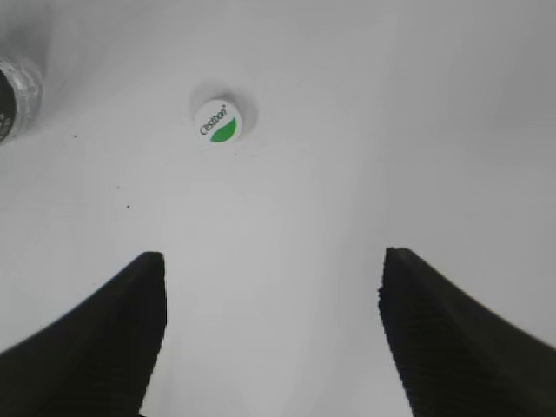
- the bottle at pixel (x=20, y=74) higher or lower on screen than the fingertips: higher
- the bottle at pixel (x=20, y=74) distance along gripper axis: 16 centimetres
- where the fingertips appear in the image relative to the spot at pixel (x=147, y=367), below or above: above
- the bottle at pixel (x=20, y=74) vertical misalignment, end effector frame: 3 centimetres up
